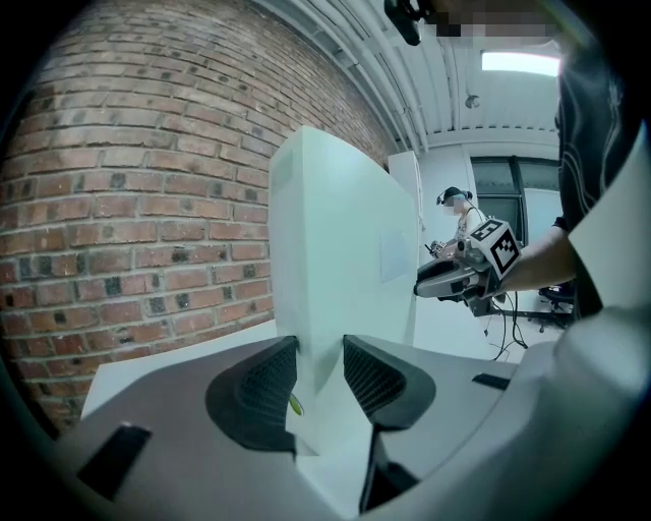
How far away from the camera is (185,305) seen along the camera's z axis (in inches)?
12.00

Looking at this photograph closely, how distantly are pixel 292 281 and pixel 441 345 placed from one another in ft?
1.44

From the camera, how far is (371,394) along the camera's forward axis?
77 mm

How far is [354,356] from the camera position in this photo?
0.327ft

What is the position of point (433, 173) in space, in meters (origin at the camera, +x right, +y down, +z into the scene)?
(1.804, -1.413, 1.971)

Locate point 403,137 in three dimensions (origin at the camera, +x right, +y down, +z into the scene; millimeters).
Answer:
(1137, -1729, 1672)

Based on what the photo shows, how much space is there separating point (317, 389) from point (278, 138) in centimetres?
69.8

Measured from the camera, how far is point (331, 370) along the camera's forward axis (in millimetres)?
117

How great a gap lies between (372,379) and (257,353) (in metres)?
0.07

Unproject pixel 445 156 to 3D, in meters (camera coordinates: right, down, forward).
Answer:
(2.004, -1.710, 1.823)

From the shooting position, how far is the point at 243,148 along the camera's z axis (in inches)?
15.27

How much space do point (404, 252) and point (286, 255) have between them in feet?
0.53

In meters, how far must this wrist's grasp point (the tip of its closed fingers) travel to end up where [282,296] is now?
0.05

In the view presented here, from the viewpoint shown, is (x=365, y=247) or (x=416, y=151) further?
(x=416, y=151)

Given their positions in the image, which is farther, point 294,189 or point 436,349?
point 436,349

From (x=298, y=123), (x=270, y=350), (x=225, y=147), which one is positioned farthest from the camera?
(x=298, y=123)

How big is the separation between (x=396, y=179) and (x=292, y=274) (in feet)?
5.33

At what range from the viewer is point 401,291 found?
19.1 centimetres

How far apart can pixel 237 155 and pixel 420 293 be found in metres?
0.58

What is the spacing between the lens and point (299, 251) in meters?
0.11

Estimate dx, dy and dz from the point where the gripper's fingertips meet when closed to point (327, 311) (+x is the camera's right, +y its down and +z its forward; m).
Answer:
(-0.005, -0.014, 0.004)

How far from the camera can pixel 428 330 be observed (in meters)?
0.39

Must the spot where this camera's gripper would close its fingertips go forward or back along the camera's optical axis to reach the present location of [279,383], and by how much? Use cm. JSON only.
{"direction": "back", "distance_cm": 2.3}

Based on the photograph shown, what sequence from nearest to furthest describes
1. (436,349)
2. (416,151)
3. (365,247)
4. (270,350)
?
(270,350) < (365,247) < (436,349) < (416,151)

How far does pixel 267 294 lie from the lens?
49.6cm

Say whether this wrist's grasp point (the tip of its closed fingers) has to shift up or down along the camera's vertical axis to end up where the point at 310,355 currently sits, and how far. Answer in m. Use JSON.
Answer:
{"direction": "down", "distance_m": 0.021}

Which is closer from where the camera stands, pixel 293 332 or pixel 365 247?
pixel 293 332
